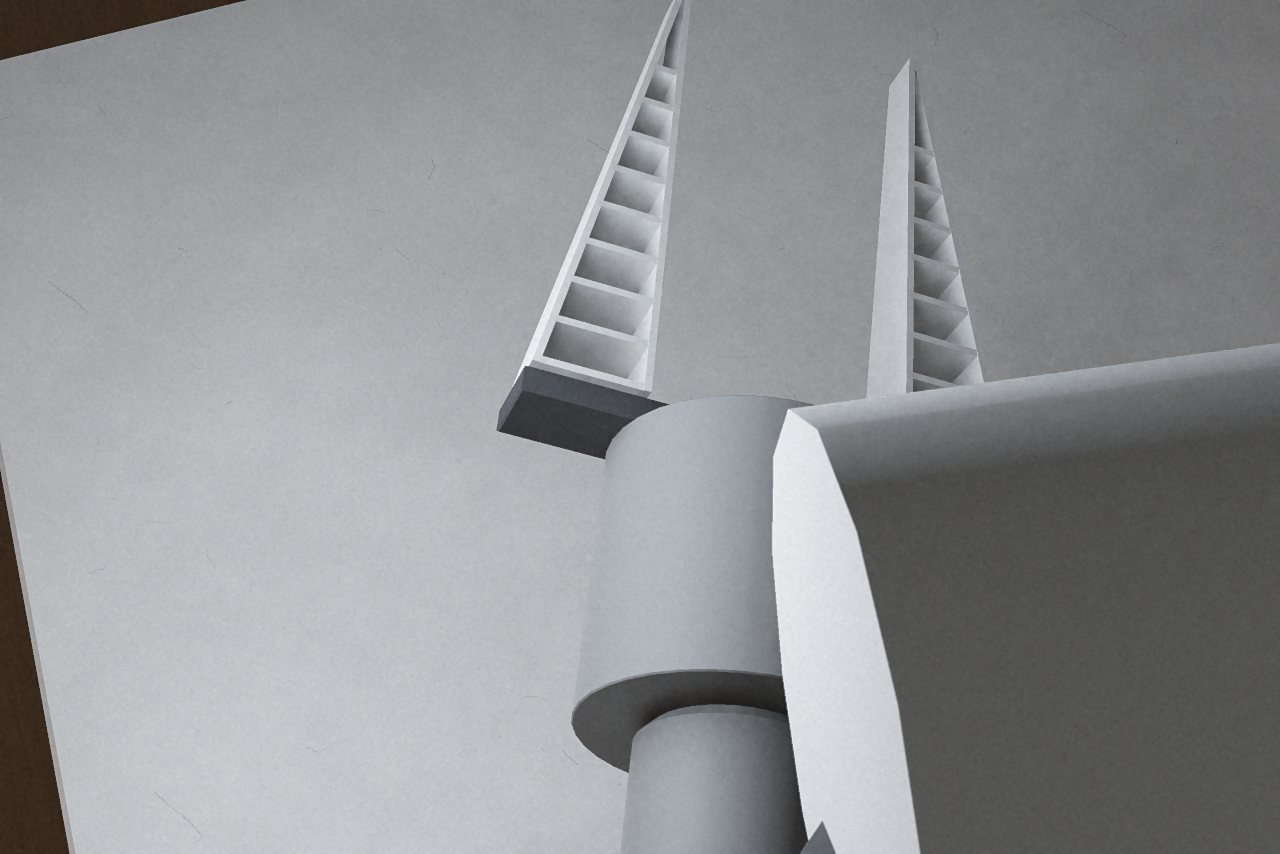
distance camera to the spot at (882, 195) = 468 millimetres
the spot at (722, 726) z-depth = 357 millimetres
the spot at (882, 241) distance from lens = 459 millimetres
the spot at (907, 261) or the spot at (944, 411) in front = The spot at (944, 411)
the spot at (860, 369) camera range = 619 millimetres
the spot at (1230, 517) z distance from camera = 202 millimetres
